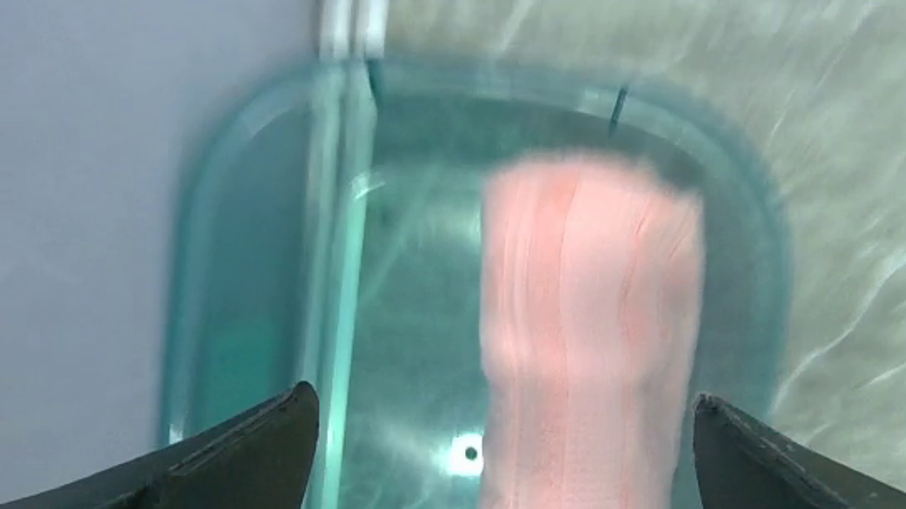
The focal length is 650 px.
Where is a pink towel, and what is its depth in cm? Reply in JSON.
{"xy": [592, 248], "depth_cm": 25.8}
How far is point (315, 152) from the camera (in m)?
0.335
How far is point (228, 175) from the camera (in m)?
0.286
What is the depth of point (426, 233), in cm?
34.7
